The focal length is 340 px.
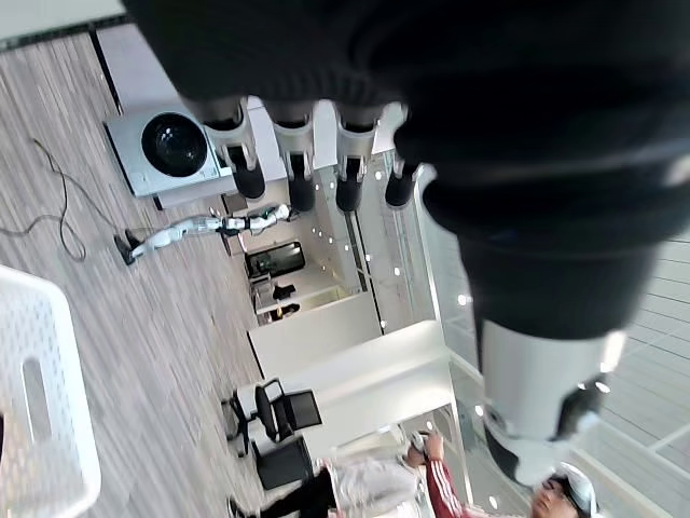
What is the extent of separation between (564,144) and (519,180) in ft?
0.034

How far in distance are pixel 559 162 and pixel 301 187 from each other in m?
0.151

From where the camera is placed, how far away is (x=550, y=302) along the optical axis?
0.291 feet

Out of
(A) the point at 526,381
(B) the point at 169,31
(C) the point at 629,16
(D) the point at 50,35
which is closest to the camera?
(C) the point at 629,16

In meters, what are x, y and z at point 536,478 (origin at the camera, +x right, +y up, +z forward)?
(0.090, -0.098, 0.166)

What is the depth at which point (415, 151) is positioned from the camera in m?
0.075

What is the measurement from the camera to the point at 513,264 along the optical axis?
8.5 cm

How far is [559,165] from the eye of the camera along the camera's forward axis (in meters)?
0.063

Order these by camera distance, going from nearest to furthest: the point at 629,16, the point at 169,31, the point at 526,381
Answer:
the point at 629,16, the point at 169,31, the point at 526,381

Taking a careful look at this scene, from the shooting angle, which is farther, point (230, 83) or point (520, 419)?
point (520, 419)

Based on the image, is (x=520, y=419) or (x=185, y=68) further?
(x=520, y=419)

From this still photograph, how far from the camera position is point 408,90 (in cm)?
6.6

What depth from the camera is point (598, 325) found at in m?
0.092

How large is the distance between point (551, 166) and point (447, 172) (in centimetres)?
2.0

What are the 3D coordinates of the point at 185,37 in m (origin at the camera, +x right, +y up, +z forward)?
(-0.035, 0.050, 0.071)

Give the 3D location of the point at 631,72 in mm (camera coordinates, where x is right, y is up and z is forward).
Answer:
(42, 31, 51)

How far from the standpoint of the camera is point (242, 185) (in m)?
0.185

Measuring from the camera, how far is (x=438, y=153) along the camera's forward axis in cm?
7.1

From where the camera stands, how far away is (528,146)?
0.202 feet

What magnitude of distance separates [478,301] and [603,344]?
0.043 meters

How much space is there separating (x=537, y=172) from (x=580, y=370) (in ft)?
0.288

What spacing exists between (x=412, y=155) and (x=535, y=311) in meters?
0.056
